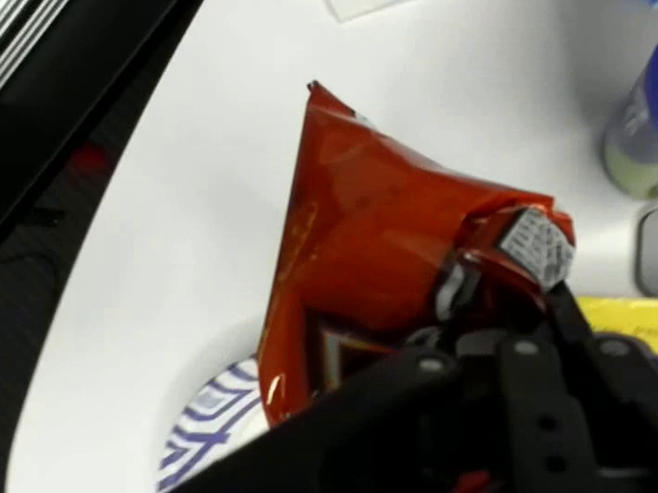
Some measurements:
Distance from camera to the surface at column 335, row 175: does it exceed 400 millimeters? nope
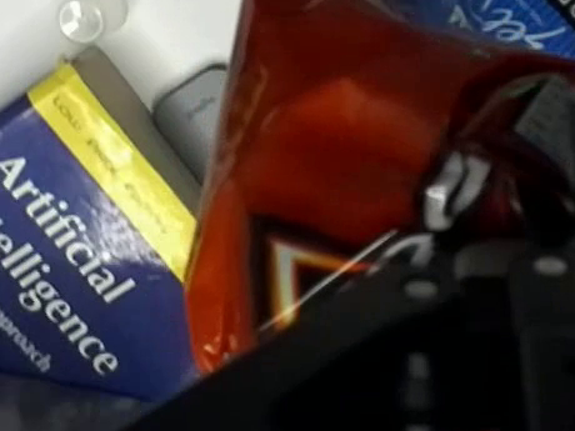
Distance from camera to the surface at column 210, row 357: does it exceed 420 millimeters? nope
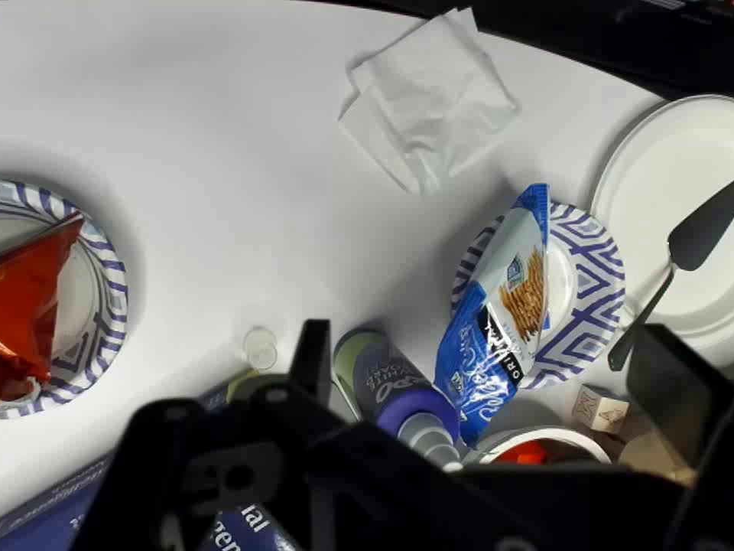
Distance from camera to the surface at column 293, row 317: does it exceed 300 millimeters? yep
